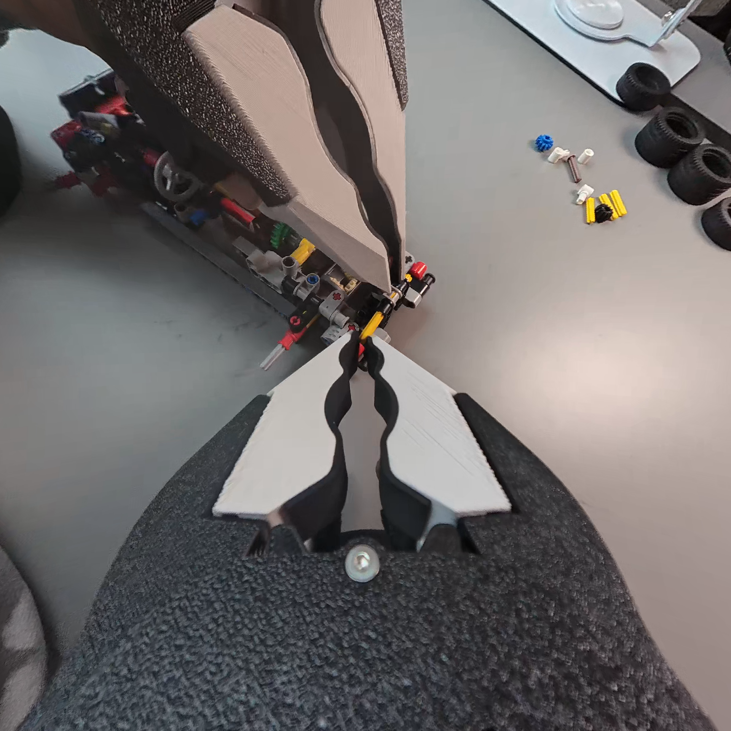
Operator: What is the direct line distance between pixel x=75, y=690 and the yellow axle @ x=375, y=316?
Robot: About 5.6 inches
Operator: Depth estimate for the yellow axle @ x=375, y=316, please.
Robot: About 6.2 inches
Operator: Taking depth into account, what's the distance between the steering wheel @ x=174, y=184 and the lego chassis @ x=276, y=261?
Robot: About 2.6 inches
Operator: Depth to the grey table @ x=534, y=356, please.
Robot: About 7.9 inches
